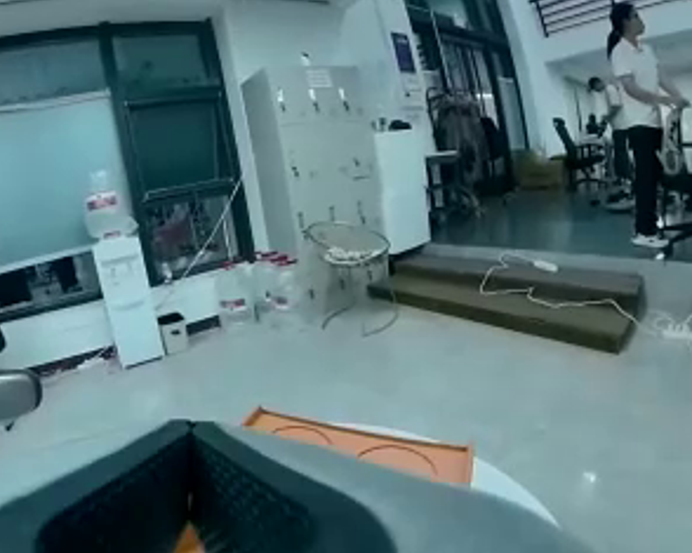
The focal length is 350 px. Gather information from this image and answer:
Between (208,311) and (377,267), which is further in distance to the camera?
(377,267)

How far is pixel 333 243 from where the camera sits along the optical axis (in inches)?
107.74

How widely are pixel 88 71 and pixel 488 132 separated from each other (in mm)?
4516

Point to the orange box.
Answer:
(363, 452)

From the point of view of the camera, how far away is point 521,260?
2.782 m

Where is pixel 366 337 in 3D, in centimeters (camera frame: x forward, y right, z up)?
(240.6, 13.5, -39.2)

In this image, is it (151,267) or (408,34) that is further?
(408,34)

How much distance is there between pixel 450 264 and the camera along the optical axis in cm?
299.9

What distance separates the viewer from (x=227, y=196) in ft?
9.648

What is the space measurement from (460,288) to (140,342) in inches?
88.93

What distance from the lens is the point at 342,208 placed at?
280.5cm

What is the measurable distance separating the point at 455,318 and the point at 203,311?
5.866 ft

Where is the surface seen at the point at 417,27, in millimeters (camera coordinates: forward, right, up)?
(4401, 1185, 3229)

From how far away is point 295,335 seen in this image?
2.480 m

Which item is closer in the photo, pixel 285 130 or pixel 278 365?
pixel 278 365

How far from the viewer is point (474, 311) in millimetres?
2453

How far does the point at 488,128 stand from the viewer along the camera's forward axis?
4.515 m

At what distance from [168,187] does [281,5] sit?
198.9 cm
